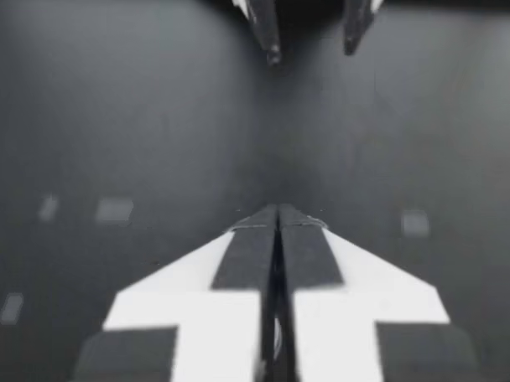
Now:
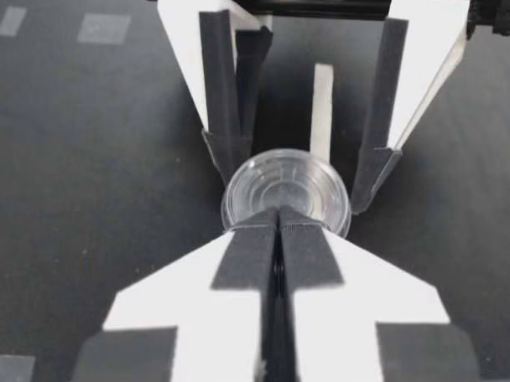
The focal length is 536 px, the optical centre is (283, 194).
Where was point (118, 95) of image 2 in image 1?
[125, 263]
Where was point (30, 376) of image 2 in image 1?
out of view
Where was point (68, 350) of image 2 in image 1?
out of view
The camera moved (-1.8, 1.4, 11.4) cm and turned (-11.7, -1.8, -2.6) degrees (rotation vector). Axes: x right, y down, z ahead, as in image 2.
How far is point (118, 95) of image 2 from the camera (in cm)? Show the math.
Same point in image 1: (125, 263)
Lens distortion: small
With the camera's turn undone = (125, 263) rotated by (11.7, 1.8, 2.6) degrees = (143, 146)
Shift in y = 146 - 95 = 51 px
Pixels from centre = 146 - 194 = -48 px
Depth = (focal length × move down - pixels from centre × move ahead) / shift = (536 × 1.4 - (-48) × 11.4) / 51 = (750.4 - (-547.2)) / 51 = 1297.6 / 51 = 25.4 cm
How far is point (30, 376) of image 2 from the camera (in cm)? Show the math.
Same point in image 1: out of view, so can't triangulate
Depth ≈ 18.8 cm
